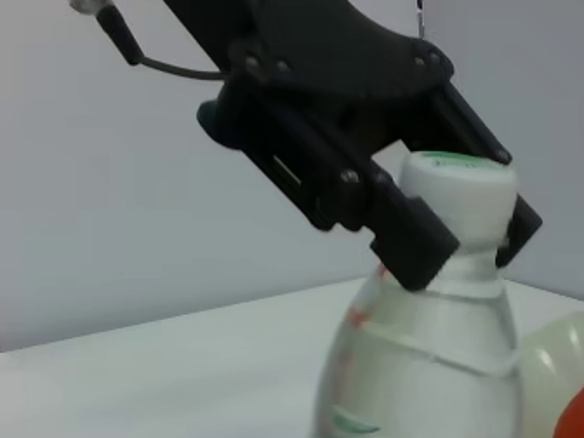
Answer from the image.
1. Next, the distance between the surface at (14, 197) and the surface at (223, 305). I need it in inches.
7.7 in
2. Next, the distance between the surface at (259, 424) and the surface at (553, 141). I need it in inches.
13.4 in
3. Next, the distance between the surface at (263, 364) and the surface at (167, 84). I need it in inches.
10.6 in
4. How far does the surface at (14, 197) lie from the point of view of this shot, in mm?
848 mm
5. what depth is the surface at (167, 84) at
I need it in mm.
873 mm
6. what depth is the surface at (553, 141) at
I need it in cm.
80.1 cm
